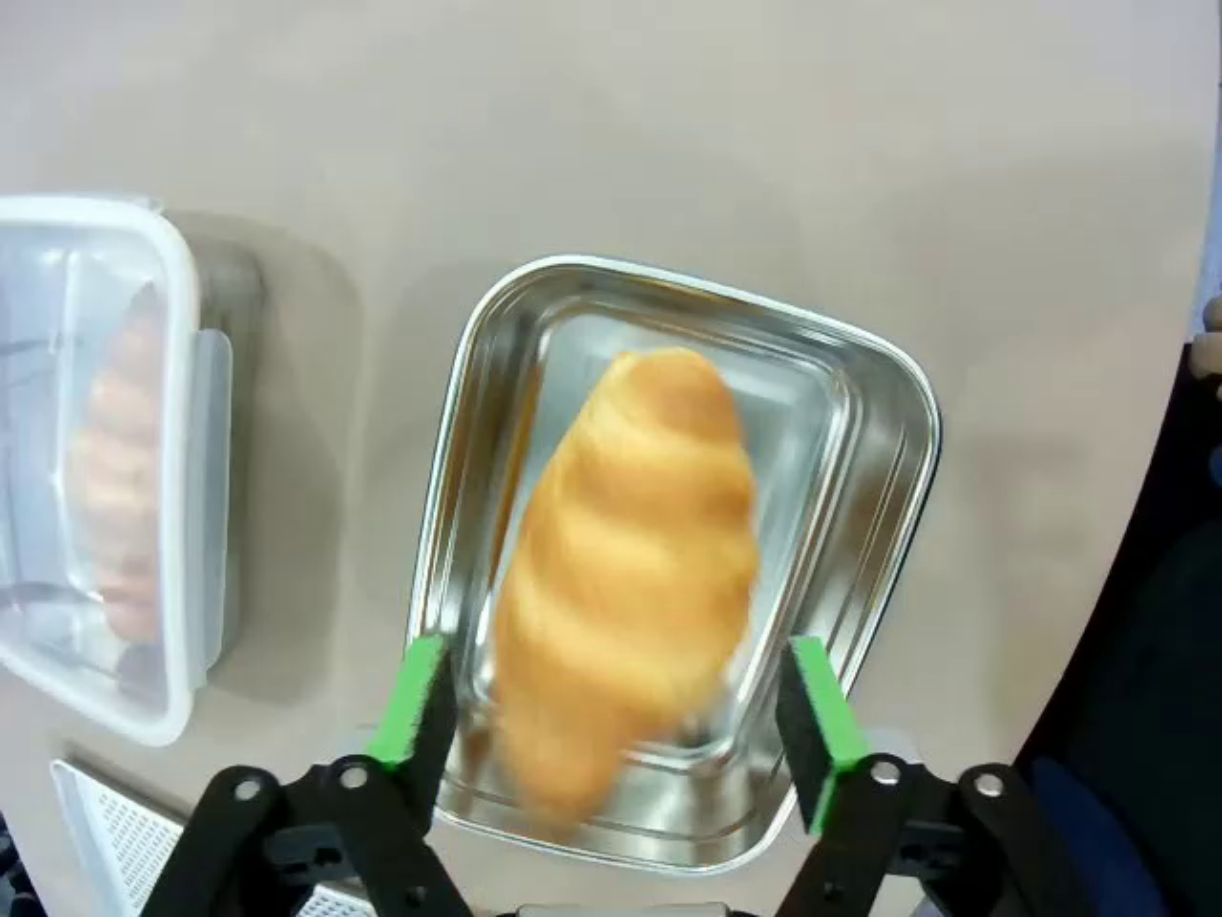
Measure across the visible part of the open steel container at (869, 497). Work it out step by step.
Real size ≈ 12.9 cm
Edge pixels: (422, 512), (876, 633)
Size in the image = √((876 - 422)² + (633 - 512)²) = 470 px
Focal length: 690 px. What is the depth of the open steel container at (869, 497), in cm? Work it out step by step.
Distance from the camera = focal length × real size / size in the image = 690 × 12.9 / 470 = 18.9 cm
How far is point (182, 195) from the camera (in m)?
0.21
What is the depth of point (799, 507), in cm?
22.5
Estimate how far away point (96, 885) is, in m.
0.32
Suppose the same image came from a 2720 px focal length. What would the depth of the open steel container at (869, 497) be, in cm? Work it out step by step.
Distance from the camera = focal length × real size / size in the image = 2720 × 12.9 / 470 = 74.7 cm
